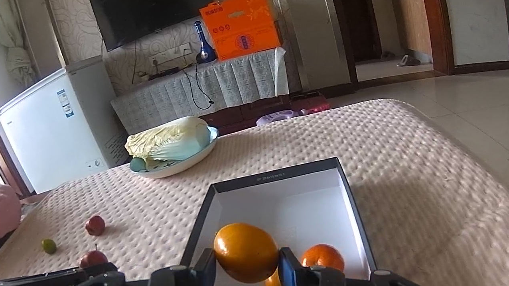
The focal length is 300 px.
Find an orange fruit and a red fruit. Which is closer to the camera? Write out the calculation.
Orange fruit: pixel (245, 250), depth ≈ 13.4 cm
Red fruit: pixel (95, 226), depth ≈ 44.4 cm
Compare the depths: 13.4 < 44.4
Closer: orange fruit
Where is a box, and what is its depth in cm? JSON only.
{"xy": [305, 205], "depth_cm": 36.2}
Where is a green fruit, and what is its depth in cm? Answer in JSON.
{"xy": [48, 244], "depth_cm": 43.6}
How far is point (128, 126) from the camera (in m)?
1.99
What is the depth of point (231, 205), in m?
0.40
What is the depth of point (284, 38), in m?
1.97
